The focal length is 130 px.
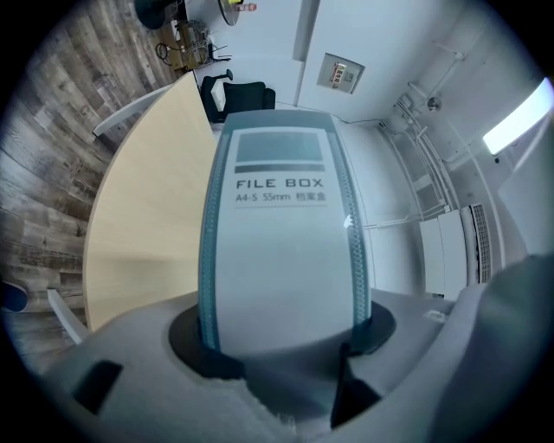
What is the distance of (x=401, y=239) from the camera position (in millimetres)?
1302

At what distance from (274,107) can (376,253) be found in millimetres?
2234

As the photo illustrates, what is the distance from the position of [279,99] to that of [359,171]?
1507 millimetres

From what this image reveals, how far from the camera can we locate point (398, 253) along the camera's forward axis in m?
1.25

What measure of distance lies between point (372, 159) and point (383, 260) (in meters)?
1.37

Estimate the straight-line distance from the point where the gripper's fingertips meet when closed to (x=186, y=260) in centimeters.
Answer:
52.2

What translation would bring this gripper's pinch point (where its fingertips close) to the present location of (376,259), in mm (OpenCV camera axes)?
(1013, 375, 1062)

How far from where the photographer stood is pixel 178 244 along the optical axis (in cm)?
40.3

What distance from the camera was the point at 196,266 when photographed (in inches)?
20.20

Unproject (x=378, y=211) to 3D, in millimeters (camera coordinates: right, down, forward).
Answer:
(1154, -86, 1330)

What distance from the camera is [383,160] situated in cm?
158.1

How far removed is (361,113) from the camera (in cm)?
157.1

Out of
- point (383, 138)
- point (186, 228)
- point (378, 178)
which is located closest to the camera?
point (186, 228)

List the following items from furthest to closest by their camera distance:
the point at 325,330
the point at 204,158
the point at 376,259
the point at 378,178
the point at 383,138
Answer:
the point at 383,138, the point at 378,178, the point at 376,259, the point at 204,158, the point at 325,330

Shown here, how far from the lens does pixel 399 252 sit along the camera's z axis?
124.8 centimetres

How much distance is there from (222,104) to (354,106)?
6.179 ft

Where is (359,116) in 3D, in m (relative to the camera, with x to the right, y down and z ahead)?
(1.291, -1.678, 1.616)

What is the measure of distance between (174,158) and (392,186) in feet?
7.31

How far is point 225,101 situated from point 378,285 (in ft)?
8.94

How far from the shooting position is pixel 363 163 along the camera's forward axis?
4.953 feet

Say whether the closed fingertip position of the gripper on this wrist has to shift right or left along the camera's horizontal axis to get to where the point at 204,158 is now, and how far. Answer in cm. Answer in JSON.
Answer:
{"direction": "left", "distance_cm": 41.9}

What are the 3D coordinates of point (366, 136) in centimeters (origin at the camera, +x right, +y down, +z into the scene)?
(140.8, -135.6, 170.5)

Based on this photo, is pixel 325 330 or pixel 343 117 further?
pixel 343 117

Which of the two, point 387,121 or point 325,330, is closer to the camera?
point 325,330

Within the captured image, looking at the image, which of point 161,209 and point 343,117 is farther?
point 343,117

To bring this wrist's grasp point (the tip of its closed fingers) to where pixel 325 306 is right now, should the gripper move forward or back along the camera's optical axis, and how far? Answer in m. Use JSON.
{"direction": "back", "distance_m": 0.053}

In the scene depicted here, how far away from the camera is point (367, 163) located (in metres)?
1.52
